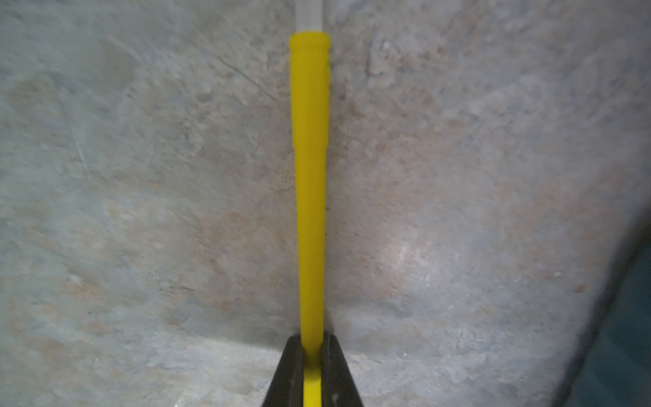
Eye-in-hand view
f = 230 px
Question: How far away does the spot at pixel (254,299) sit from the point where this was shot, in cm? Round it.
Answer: About 8 centimetres from the camera.

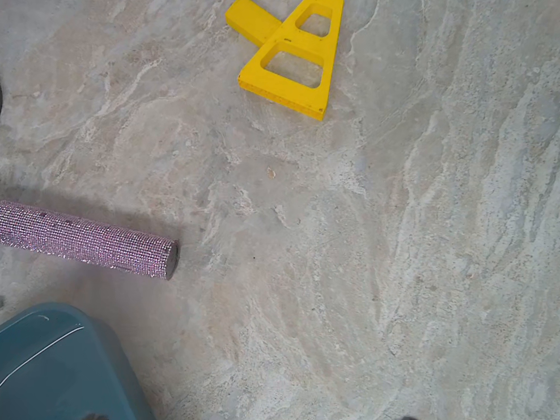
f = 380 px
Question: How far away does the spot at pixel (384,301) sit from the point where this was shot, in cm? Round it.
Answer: About 37 centimetres from the camera.

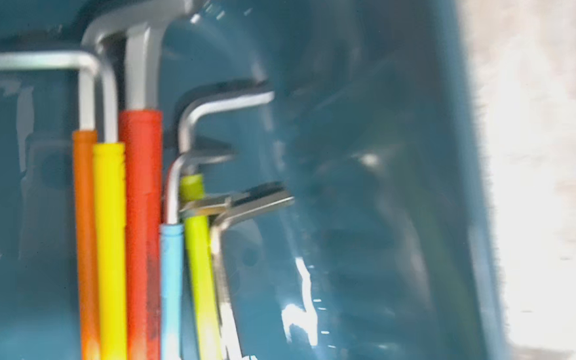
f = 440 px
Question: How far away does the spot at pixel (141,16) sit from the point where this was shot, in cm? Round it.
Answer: About 13 centimetres from the camera.

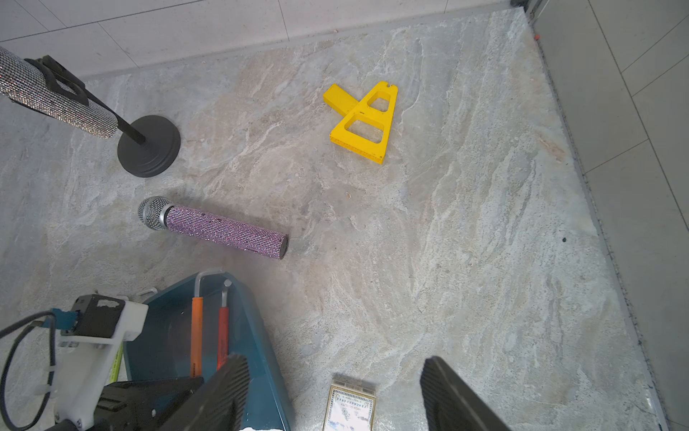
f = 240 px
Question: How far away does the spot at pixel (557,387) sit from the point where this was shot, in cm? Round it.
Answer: About 30 centimetres from the camera.

